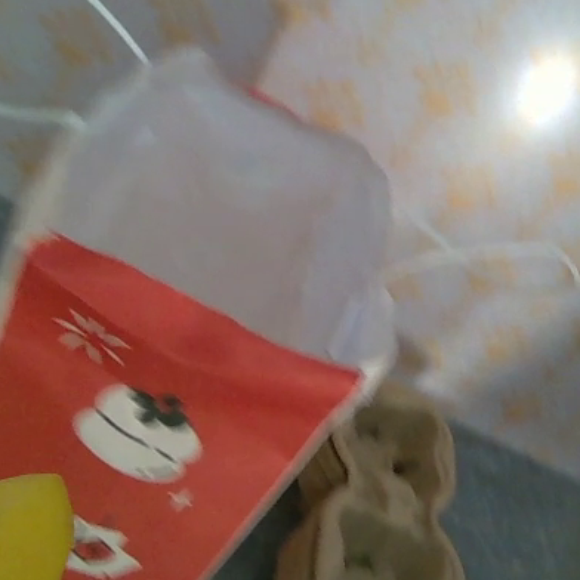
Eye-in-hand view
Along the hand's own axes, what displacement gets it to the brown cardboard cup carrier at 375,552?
1.6 centimeters right, 25.3 centimeters down and 19.8 centimeters forward, relative to the hand.

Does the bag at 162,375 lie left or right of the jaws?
The answer is left.

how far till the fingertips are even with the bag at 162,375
About 8.2 centimeters.

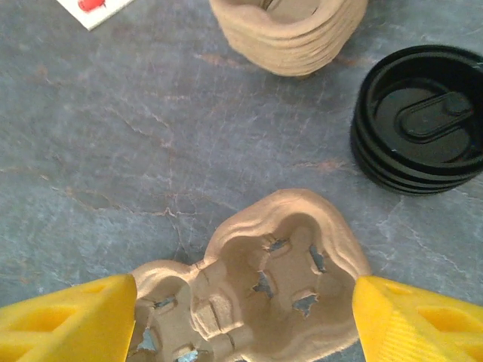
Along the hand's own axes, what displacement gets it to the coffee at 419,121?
11.2 centimeters right, 2.3 centimeters up and 11.7 centimeters forward, relative to the hand.

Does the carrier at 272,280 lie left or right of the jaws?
The answer is right.

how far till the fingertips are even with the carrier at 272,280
About 10.9 centimeters.

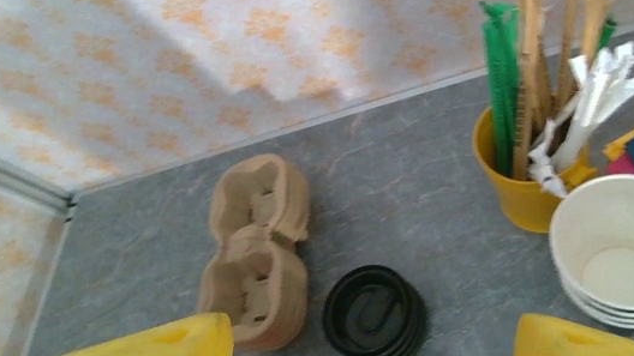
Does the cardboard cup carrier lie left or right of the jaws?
The answer is left.

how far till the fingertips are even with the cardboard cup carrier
About 34.2 centimeters.

